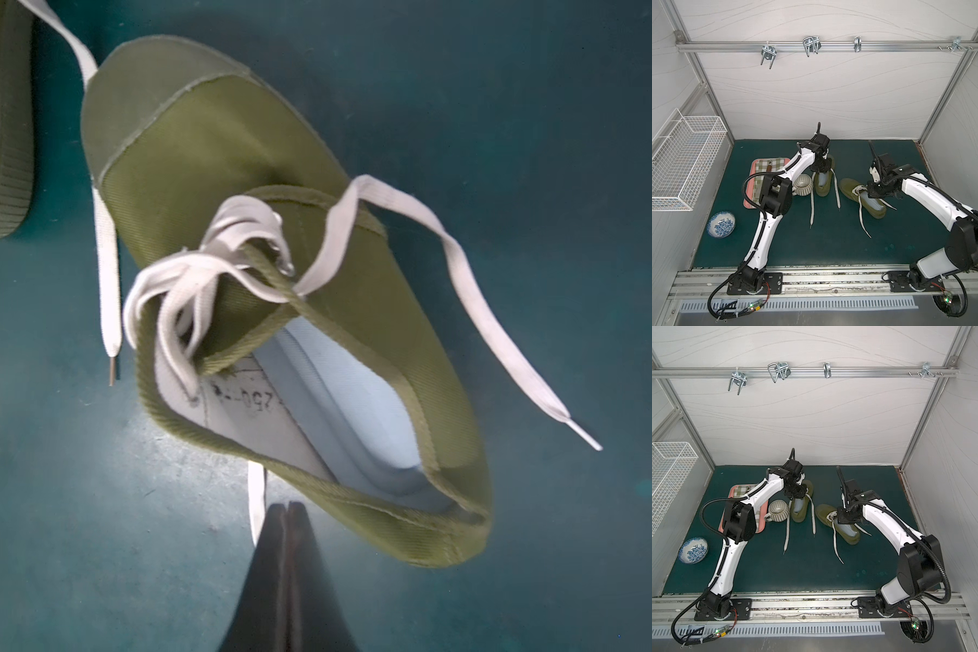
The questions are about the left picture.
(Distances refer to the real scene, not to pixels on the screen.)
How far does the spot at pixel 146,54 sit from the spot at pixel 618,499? 31.9 centimetres
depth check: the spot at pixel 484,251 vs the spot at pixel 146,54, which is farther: the spot at pixel 484,251
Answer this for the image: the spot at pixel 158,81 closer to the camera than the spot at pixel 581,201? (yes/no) yes
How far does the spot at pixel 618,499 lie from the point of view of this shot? 22.4 centimetres
